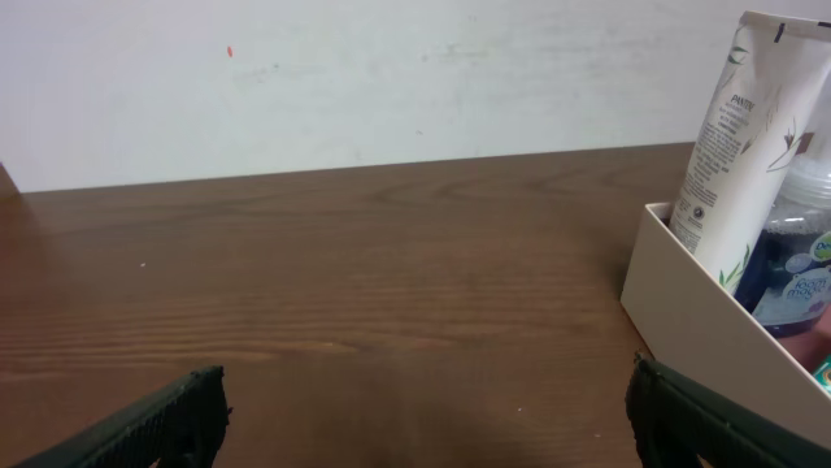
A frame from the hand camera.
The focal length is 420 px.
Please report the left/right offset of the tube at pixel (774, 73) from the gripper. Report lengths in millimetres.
right by 177
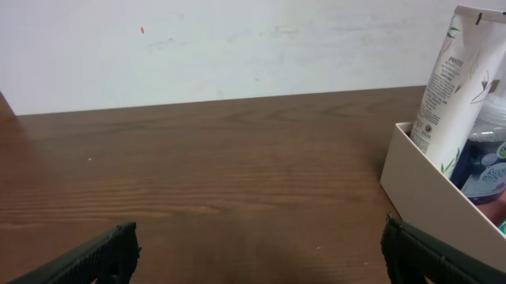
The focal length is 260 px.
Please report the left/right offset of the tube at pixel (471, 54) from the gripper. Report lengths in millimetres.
right by 178
